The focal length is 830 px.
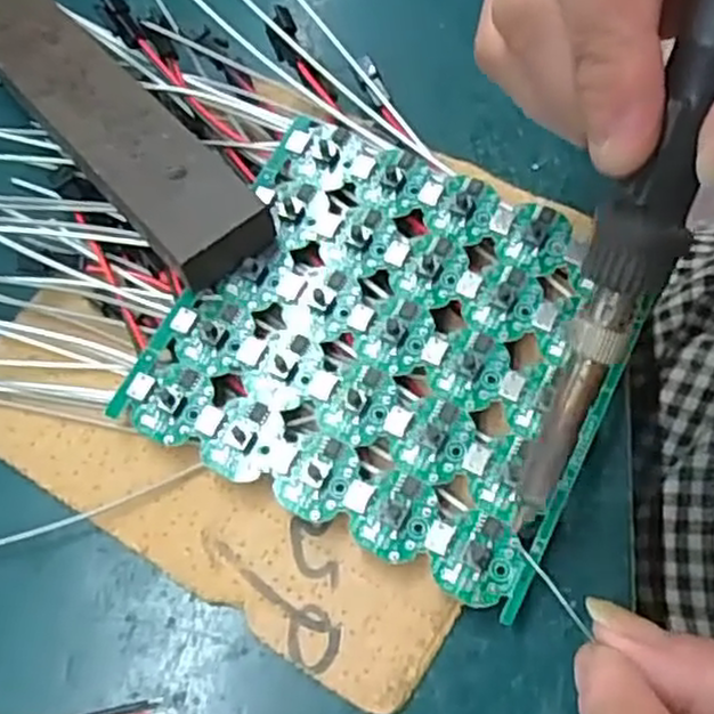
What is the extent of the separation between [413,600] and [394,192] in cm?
11.4

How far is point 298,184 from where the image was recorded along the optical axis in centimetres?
24.6

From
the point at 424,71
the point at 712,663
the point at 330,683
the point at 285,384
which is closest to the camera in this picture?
the point at 712,663

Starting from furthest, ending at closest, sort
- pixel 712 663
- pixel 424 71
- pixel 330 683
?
pixel 424 71
pixel 330 683
pixel 712 663

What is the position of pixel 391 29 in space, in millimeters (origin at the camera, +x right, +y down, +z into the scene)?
(13, -118, 295)

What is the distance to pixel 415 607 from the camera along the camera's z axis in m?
0.208

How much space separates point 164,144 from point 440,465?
0.122 m

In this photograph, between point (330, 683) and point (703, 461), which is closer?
point (330, 683)

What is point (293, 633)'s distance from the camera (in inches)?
8.18

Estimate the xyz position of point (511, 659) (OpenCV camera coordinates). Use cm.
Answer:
(3.8, 7.4, 20.4)

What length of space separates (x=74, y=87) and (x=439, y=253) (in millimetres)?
124

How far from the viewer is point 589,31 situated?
0.148 metres

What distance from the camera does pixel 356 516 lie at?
208 mm

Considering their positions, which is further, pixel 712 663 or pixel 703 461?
pixel 703 461

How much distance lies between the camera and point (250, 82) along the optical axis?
0.267 metres

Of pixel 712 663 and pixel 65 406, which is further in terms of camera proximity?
pixel 65 406

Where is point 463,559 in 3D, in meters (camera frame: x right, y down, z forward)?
(0.026, 0.050, 0.204)

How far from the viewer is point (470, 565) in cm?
20.3

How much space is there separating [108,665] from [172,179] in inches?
5.10

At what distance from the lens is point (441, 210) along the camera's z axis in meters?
0.237

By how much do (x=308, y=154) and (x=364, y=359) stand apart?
0.069 m

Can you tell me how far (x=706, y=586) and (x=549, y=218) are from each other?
0.159 m

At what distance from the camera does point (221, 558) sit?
0.217m
